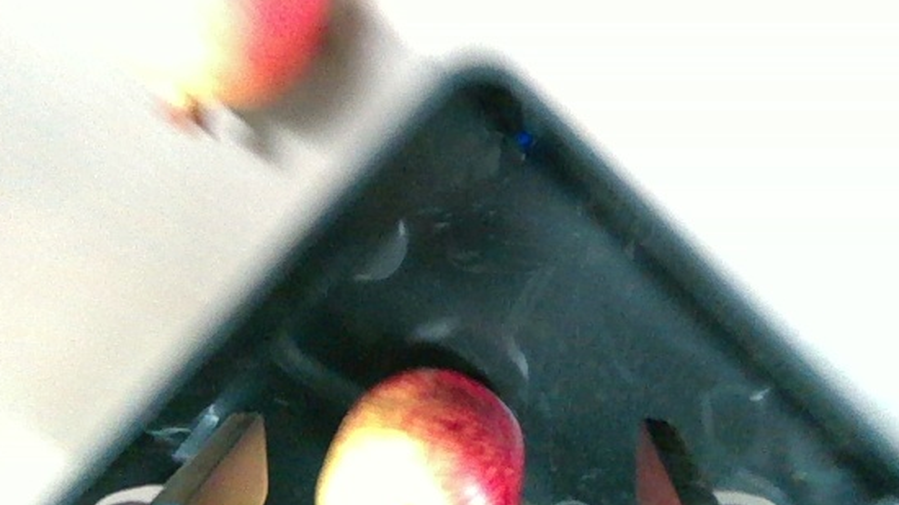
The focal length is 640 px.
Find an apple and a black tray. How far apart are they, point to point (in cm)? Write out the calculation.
Apple: at (417, 492), depth ≈ 19.3 cm
Black tray: at (487, 254), depth ≈ 25.3 cm
Gap across the image ≈ 7.3 cm
Depth gap = 25.3 − 19.3 = 6.0 cm
Distance = √(gap across the image² + depth gap²) = √(7.3² + 6.0²) = 9.4 cm
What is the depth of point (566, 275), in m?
0.250
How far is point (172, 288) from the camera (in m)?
0.272
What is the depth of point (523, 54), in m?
0.240
